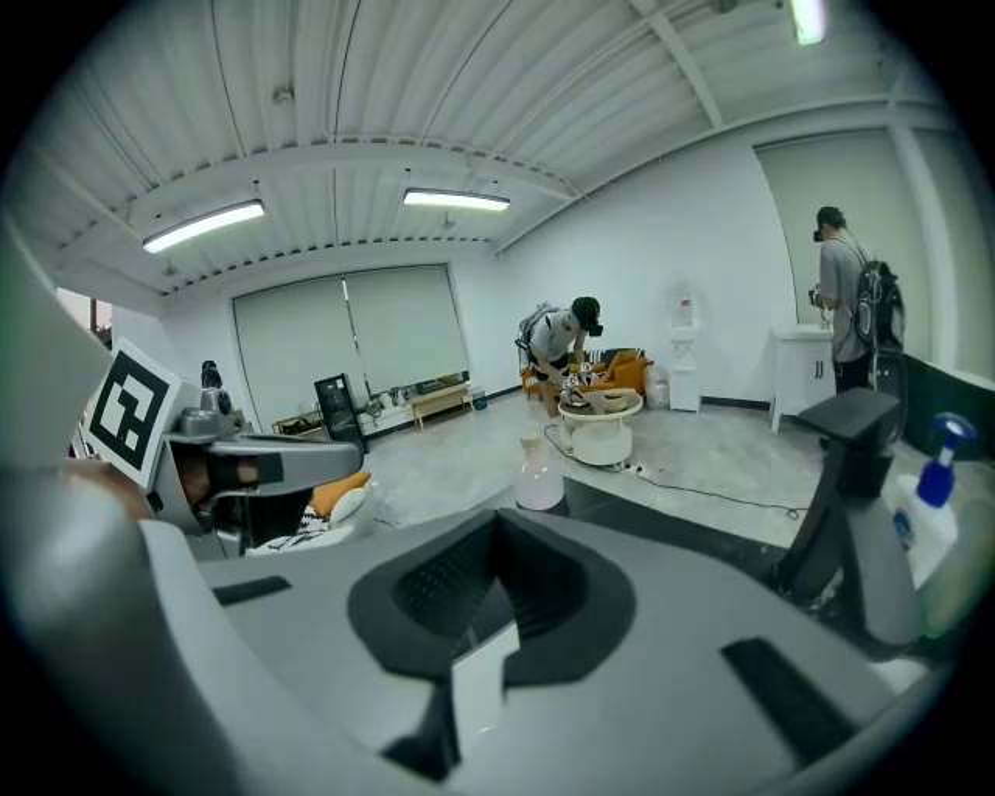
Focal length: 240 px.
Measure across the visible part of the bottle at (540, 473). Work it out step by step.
True size ≈ 6.3 cm
Opposite edges: (518, 473), (562, 473)
Size in the image = 562 - 518 = 44 px
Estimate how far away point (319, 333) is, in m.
2.761
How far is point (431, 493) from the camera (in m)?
1.631
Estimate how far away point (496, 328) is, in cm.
398.7
